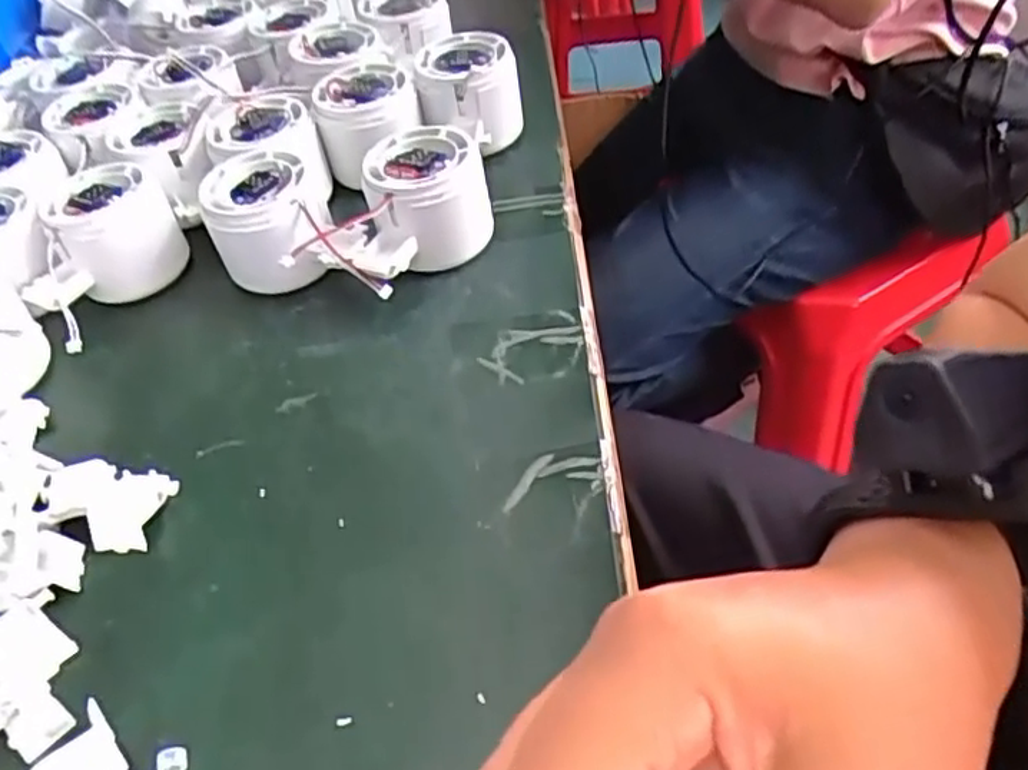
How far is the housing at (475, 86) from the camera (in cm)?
49.5
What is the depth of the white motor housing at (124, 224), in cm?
43.9
